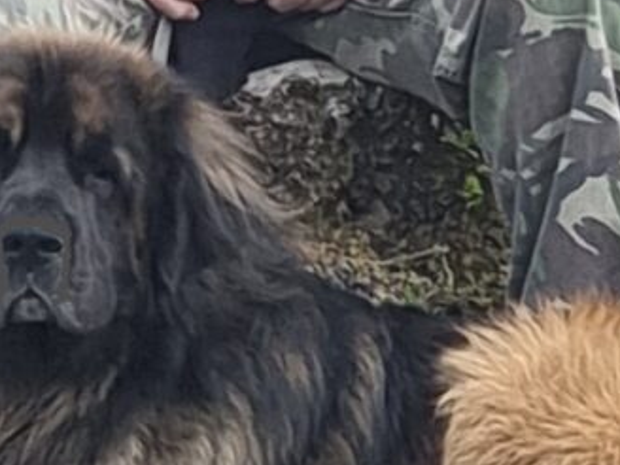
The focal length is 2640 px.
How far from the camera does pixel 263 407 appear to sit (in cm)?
439

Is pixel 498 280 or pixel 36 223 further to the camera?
pixel 498 280

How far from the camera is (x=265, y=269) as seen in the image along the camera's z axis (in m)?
4.46

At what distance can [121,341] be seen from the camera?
170 inches

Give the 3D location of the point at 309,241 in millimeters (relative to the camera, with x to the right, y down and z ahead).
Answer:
(-2, 17, 5324)

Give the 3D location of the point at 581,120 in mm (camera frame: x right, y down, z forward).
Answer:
(486, -201, 4748)

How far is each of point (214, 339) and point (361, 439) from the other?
12.8 inches

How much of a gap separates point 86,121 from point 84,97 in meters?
0.04

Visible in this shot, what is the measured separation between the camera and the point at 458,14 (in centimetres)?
484

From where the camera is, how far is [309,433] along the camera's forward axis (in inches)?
175

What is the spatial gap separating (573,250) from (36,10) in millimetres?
1053

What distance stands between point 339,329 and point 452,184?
0.96 m

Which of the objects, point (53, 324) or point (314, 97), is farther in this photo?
point (314, 97)

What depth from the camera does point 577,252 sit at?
4.77 metres

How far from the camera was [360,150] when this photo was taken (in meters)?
5.32

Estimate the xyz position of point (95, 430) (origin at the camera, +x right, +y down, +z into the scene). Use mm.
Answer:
(-352, 324, 4317)

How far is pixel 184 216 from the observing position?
433 cm

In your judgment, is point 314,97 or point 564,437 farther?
point 314,97

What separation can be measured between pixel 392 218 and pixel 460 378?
93 cm

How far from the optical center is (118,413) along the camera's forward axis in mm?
4330

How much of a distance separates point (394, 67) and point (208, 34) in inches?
14.3
